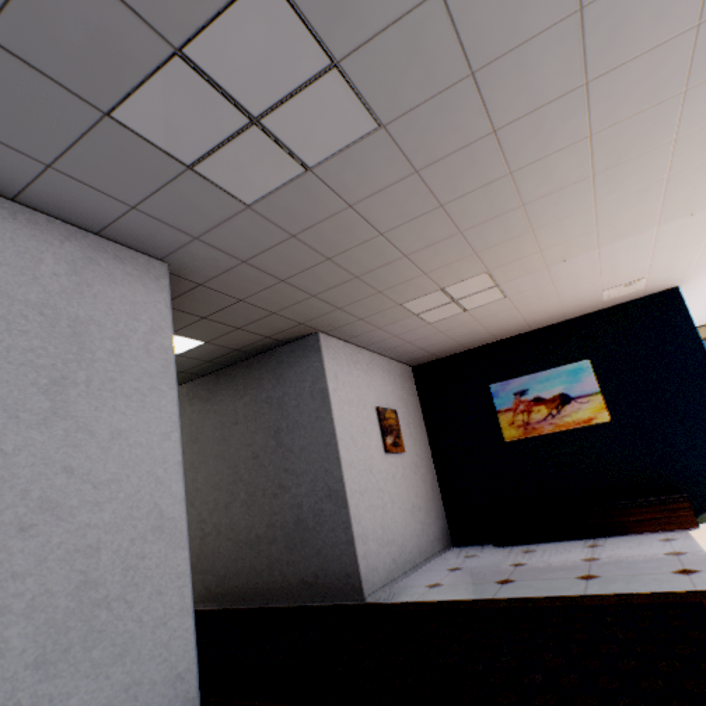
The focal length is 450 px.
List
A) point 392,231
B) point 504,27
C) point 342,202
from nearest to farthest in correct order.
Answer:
point 504,27 < point 342,202 < point 392,231

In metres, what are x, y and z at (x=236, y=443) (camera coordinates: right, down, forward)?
(-1.54, 1.18, 5.77)

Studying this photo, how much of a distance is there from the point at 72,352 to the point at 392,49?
2321 mm

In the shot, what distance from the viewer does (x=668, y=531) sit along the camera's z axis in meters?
5.65

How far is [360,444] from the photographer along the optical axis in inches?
217

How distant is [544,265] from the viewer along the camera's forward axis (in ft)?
15.8

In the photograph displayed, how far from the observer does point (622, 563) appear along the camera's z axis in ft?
14.8

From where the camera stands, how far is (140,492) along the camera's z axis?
263cm

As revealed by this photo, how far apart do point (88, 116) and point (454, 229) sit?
2671mm

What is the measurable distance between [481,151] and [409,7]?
1.14 m

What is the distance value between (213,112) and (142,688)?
300 centimetres

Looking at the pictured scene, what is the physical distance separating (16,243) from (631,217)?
187 inches

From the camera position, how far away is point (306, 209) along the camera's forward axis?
3.09 m

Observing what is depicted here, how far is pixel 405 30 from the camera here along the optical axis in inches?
79.2

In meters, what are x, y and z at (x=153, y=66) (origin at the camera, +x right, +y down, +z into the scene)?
(-0.87, -1.24, 1.91)

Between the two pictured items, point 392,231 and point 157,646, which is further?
point 392,231

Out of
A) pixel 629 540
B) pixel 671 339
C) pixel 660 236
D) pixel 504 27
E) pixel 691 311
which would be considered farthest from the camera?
pixel 691 311

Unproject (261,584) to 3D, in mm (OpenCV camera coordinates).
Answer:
(-1099, 2745, 5225)

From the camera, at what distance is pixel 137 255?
10.4ft

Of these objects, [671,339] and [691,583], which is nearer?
[691,583]

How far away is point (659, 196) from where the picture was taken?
391 centimetres

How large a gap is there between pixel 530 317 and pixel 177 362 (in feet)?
15.9
